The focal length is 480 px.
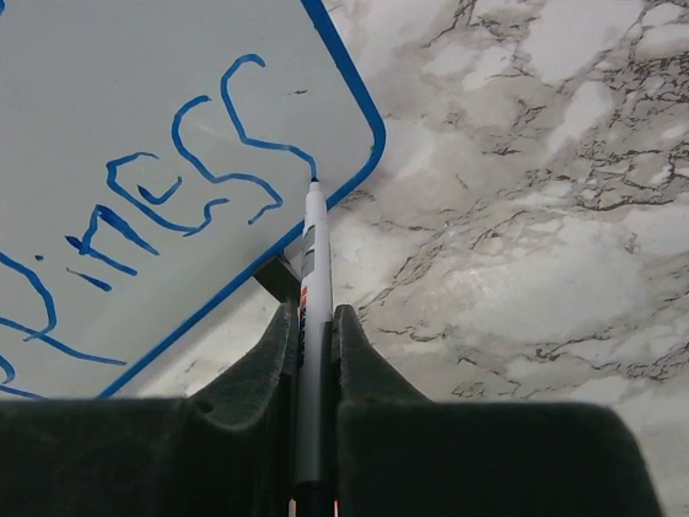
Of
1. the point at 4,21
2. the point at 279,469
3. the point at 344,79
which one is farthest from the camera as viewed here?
the point at 344,79

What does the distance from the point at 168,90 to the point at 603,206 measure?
0.185 m

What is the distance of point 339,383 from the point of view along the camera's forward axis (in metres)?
0.089

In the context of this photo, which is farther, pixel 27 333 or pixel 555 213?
pixel 555 213

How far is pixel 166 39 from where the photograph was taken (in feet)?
0.435

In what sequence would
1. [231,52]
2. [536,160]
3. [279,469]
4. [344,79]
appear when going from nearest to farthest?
[279,469] → [231,52] → [344,79] → [536,160]

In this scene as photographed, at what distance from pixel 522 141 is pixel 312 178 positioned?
103 mm

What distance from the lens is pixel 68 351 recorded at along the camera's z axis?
0.190m

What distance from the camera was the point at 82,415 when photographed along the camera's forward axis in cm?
3.5

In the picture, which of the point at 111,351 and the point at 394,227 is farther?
the point at 394,227

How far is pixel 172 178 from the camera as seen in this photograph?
0.537ft

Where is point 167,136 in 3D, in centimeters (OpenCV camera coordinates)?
(-5.6, -3.9, 15.2)

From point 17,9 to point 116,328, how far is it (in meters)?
0.122

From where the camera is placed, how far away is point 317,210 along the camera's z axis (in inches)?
7.13

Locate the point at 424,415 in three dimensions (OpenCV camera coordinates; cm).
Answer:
(0.6, 1.1, 3.5)

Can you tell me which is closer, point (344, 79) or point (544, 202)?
point (344, 79)

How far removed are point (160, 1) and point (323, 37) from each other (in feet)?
0.172

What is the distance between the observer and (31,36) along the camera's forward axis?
116 millimetres

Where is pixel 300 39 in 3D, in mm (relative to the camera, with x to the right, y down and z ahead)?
(-14, -70, 153)

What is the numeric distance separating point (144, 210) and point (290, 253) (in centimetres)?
7.8

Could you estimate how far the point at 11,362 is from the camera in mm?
180

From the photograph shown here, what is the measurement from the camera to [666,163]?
21.2 cm

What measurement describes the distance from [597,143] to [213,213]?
174 mm
